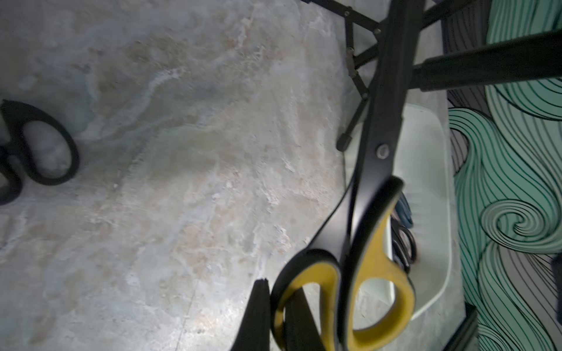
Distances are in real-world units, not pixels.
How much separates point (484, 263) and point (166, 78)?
0.762 meters

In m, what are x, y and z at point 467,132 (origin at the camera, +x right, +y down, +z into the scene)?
(0.477, -0.110, 0.493)

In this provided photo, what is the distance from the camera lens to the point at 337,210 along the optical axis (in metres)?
0.085

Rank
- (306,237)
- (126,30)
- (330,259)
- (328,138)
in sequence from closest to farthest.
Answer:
(330,259)
(126,30)
(306,237)
(328,138)

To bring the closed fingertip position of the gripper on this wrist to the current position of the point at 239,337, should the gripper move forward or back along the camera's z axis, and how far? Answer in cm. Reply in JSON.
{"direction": "back", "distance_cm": 3.3}

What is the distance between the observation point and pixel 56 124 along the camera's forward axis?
129 millimetres

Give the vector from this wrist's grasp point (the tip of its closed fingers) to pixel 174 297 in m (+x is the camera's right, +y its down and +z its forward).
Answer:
(-0.087, 0.043, 0.071)

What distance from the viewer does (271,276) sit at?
0.213m

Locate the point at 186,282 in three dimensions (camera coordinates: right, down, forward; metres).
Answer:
(-0.078, 0.084, 0.171)

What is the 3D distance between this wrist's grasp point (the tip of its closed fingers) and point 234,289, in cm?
11.7

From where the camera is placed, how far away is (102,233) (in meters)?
0.143

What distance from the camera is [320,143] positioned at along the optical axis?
0.831ft

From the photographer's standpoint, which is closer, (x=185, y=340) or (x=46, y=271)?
(x=46, y=271)

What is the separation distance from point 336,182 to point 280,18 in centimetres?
19.7

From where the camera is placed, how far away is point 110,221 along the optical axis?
14.5 centimetres

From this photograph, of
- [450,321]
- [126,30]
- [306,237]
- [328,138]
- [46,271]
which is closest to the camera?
[46,271]

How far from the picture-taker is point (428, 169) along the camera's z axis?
30.5 cm

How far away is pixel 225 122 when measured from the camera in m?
0.191

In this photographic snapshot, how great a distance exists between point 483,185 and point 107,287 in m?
0.722

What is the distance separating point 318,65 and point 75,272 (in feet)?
0.987

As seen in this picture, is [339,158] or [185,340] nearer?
[185,340]

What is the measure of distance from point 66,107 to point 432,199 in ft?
1.399

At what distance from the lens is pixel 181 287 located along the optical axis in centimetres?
16.9

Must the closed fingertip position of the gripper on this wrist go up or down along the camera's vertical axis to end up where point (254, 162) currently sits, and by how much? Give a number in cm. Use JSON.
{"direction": "up", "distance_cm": 6.7}

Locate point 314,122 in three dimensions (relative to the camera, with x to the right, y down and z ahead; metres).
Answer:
(0.048, -0.066, 0.249)

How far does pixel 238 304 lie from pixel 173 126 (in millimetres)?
167

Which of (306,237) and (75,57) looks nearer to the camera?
(75,57)
